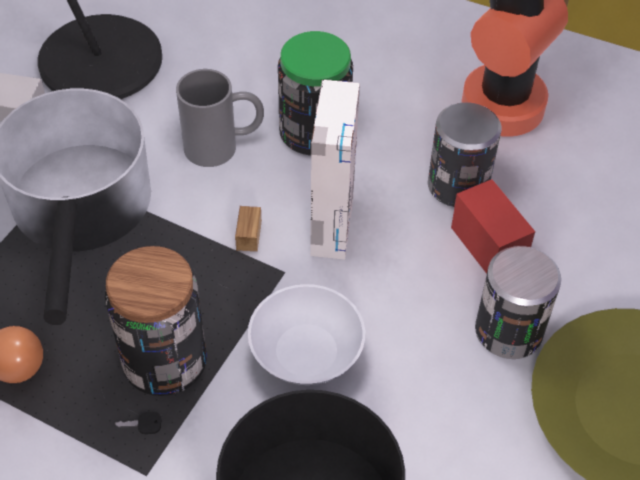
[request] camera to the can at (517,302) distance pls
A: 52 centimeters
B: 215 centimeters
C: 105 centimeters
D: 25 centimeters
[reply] C
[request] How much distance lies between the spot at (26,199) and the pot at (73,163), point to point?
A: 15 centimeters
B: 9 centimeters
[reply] A
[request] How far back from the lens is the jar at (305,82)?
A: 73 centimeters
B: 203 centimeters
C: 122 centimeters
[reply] C
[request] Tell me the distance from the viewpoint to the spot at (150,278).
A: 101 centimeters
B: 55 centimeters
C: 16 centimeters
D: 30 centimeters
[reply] A
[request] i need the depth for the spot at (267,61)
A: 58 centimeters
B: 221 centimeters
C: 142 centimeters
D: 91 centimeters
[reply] C
